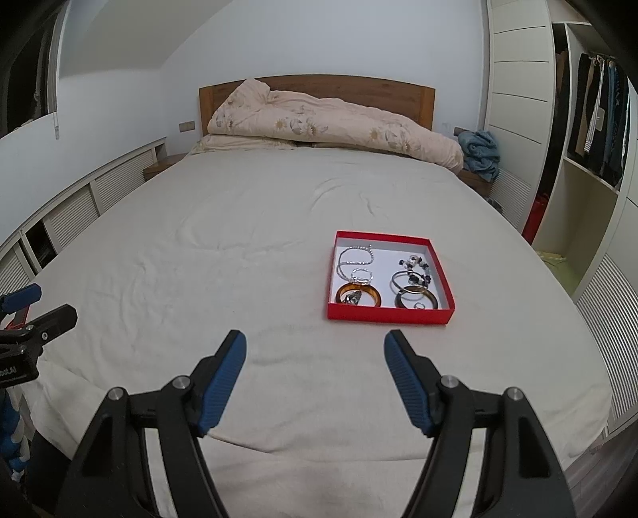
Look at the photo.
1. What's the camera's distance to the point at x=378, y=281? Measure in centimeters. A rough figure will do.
About 43 centimeters.
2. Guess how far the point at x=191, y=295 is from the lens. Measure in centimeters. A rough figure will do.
About 39 centimeters.
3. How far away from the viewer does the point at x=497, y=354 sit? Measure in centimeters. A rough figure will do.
About 30 centimeters.
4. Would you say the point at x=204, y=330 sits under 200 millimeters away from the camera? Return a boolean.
False
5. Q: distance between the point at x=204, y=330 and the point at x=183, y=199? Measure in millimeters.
About 592 millimeters.
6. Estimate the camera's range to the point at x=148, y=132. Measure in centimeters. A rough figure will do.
About 141 centimeters.
